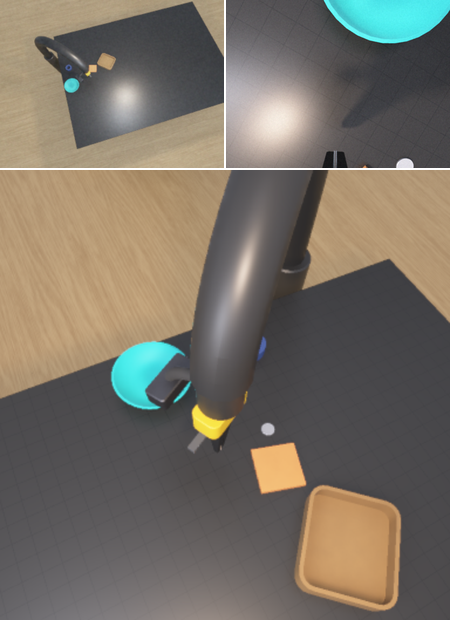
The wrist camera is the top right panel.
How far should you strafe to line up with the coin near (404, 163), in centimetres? Probably 7.9 centimetres right.
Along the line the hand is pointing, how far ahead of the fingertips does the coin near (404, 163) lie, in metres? I'd say 0.036 metres.
